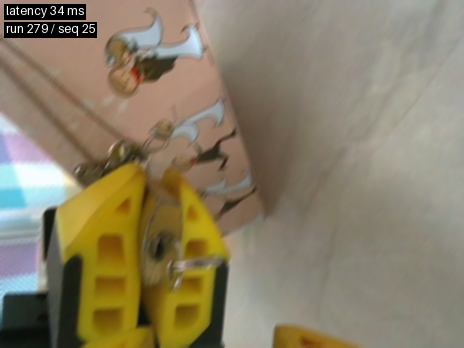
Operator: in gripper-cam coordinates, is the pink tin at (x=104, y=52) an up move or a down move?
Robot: Up.
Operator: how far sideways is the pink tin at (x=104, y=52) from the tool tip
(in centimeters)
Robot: Left by 4.0 cm.
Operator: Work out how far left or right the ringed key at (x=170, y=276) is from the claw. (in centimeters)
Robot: Left by 1.3 cm.
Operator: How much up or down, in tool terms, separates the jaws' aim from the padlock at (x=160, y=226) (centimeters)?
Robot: Up by 2.0 cm.
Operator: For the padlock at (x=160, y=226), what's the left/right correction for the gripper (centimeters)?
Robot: Left by 1.6 cm.
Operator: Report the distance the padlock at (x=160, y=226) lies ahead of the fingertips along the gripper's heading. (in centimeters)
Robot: 3.0 cm.
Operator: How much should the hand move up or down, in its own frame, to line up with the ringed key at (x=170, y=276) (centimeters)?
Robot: Up by 0.5 cm.
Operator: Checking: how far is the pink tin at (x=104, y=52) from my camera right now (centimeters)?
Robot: 12.8 cm.
